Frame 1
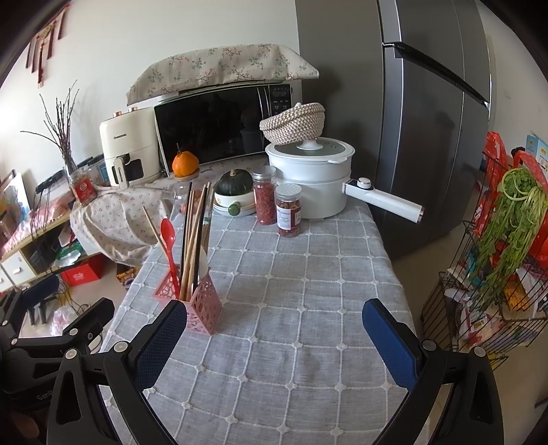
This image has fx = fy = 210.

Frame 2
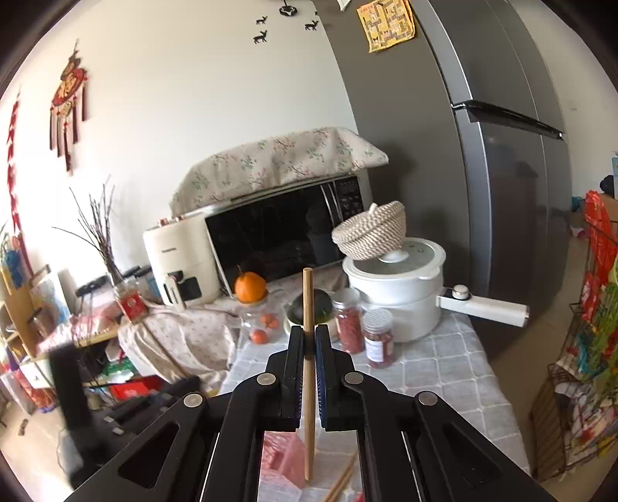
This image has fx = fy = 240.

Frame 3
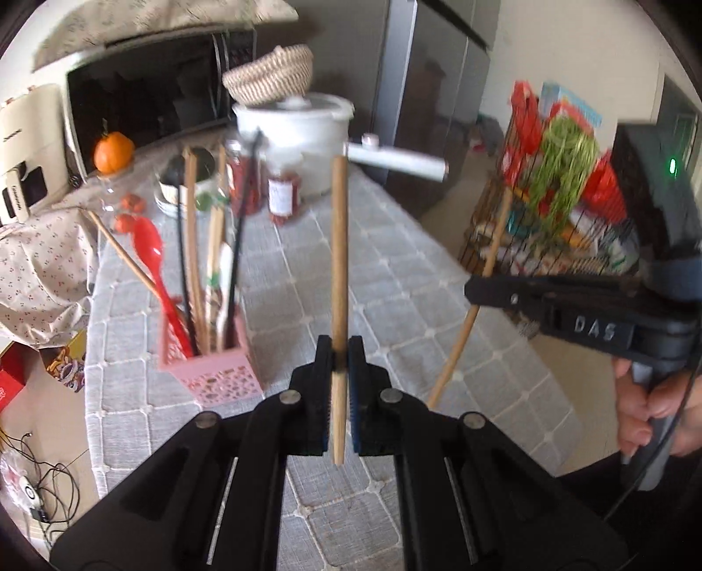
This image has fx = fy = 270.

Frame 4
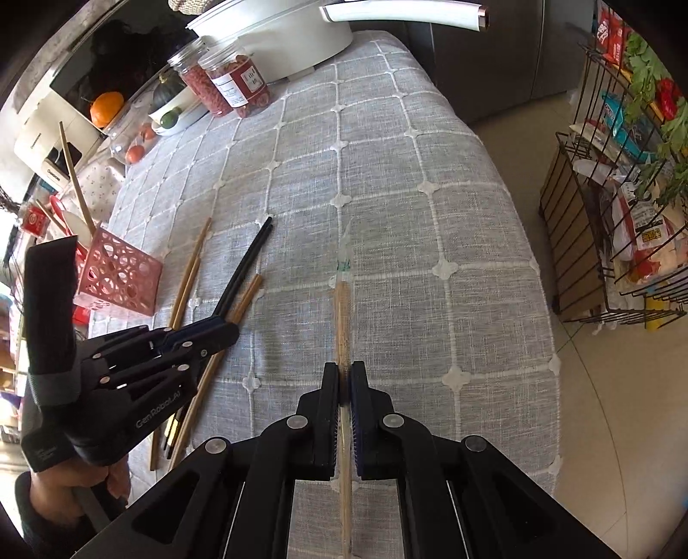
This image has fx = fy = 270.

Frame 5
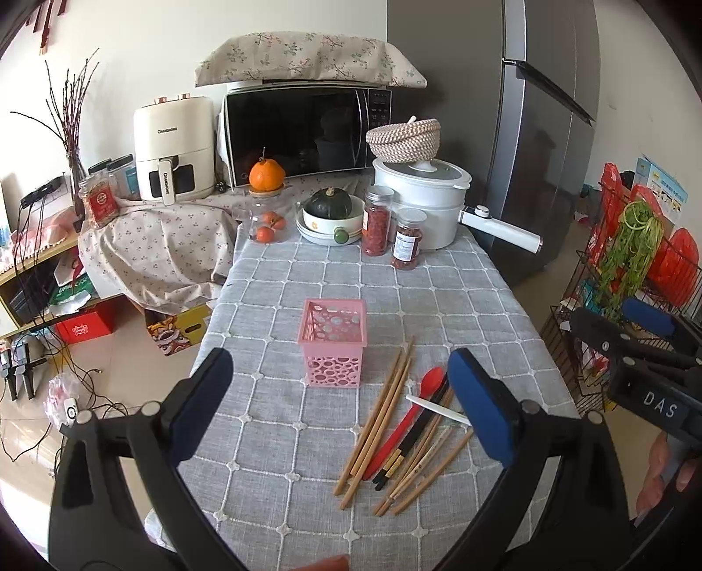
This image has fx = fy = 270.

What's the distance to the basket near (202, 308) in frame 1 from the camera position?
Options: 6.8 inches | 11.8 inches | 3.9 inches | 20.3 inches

11.8 inches

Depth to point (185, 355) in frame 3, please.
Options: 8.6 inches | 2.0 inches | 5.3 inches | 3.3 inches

8.6 inches

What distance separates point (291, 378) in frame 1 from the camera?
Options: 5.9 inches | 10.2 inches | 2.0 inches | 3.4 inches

10.2 inches

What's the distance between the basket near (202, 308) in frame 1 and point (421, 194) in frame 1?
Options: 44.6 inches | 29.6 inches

29.6 inches

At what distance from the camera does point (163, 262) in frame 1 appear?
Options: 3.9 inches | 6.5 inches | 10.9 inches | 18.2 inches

18.2 inches

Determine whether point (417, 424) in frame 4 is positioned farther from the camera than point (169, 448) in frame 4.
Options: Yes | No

No

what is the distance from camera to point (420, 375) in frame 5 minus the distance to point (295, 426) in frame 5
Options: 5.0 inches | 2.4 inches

2.4 inches

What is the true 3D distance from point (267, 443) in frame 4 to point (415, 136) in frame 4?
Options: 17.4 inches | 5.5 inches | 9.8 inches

9.8 inches

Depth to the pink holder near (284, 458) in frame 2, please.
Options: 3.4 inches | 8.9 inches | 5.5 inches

8.9 inches

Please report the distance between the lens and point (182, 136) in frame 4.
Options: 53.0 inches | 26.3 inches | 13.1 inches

13.1 inches

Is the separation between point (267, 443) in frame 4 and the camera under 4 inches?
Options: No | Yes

Yes

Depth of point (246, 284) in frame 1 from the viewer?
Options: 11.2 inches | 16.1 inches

16.1 inches

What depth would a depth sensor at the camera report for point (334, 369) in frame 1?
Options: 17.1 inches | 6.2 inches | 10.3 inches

10.3 inches

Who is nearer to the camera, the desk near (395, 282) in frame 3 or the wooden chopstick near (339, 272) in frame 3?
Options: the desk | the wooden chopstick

the wooden chopstick

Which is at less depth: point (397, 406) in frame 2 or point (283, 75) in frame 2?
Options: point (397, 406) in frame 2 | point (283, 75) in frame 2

point (397, 406) in frame 2

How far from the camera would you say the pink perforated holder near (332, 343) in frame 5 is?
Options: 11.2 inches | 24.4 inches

11.2 inches

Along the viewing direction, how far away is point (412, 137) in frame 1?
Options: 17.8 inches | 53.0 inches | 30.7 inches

17.8 inches

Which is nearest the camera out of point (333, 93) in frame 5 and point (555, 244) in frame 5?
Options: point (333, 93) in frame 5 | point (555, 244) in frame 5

point (333, 93) in frame 5

